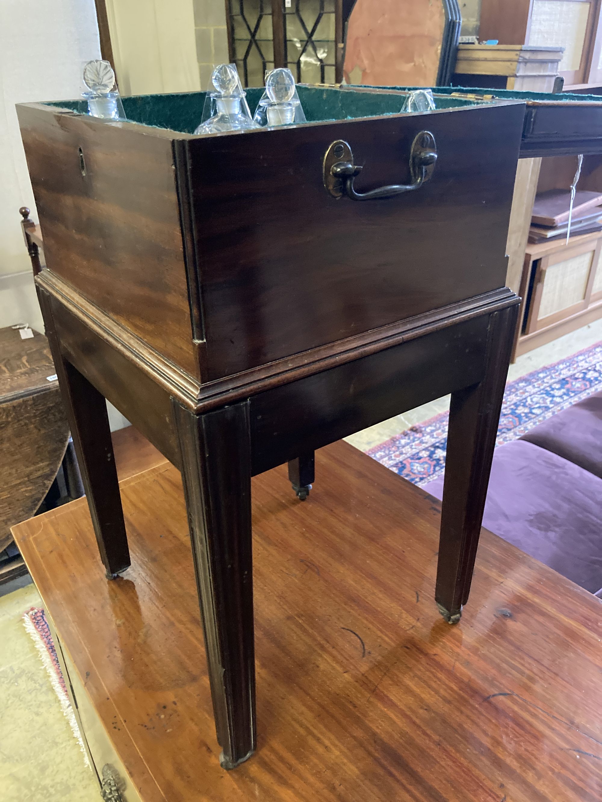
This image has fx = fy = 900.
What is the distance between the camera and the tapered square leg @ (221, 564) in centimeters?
99.0 cm.
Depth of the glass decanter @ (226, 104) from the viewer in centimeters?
109.5 cm.
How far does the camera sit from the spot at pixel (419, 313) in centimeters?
107.7 cm.
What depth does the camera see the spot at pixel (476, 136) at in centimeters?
102.0 cm.
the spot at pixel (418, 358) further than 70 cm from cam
Yes.
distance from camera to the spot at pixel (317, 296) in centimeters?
96.2 cm.
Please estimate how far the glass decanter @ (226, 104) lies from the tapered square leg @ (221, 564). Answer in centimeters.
55.0 cm.
